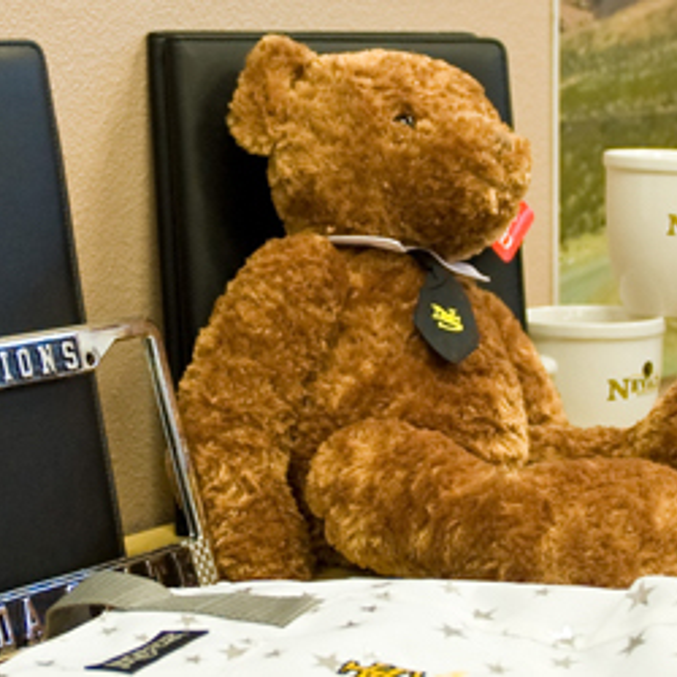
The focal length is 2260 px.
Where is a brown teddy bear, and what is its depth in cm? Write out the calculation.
Position in the image: (391, 399)
Edges: (228, 117), (618, 583)
Size in the image = √((618 - 228)² + (583 - 117)²) = 608 px
True size ≈ 33.5 cm
Distance = focal length × true size / size in the image = 2260 × 33.5 / 608 = 124.5 cm
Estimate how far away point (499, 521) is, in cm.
116.4
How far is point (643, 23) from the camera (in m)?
1.76
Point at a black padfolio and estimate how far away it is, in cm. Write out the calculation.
Position in the image: (236, 177)
Edges: (158, 212), (502, 44)
Size in the image = √((502 - 158)² + (212 - 44)²) = 383 px
True size ≈ 22.3 cm
Distance = focal length × true size / size in the image = 2260 × 22.3 / 383 = 131.6 cm
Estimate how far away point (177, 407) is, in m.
1.22
